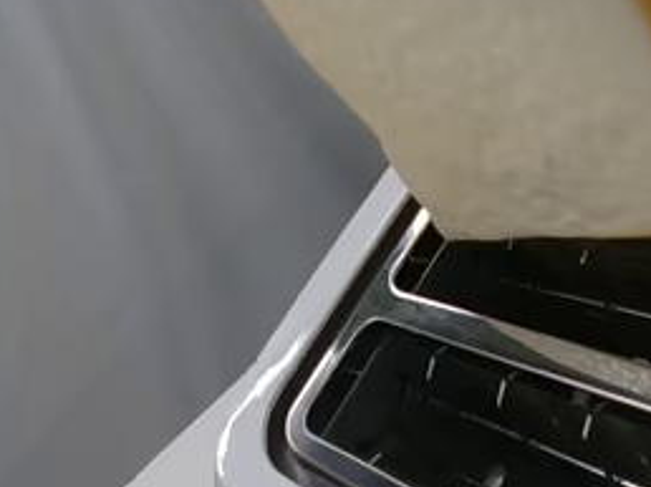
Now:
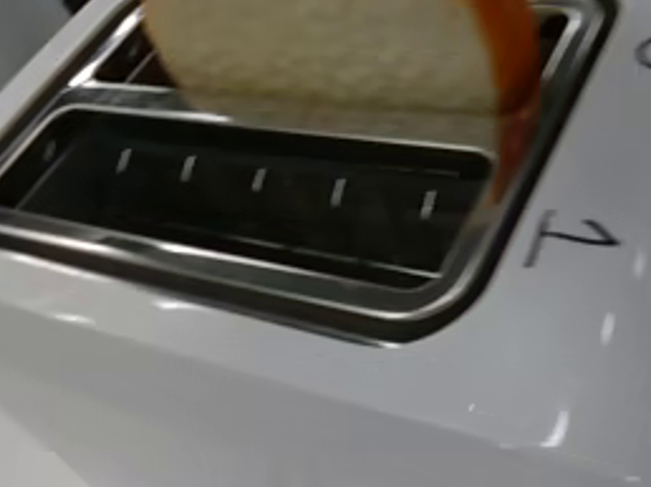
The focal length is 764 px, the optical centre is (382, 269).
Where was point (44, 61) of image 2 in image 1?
[359, 242]
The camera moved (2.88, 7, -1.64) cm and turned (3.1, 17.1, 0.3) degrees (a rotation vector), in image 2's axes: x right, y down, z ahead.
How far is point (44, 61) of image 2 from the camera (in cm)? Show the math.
Same point in image 1: (359, 242)
Lens distortion: small
Without the rotation = (359, 242) rotated by (-3.1, -17.1, -0.3) degrees = (122, 284)
Shift in y = 284 - 61 = 223 px
Pixels from centre = 284 - 269 = 15 px
Depth = (focal length * move down - pixels from centre * move ahead) / shift = (764 * 7 - 15 * (-1.64)) / 223 = (5348 - (-24.6)) / 223 = 5372.6 / 223 = 24.1 cm
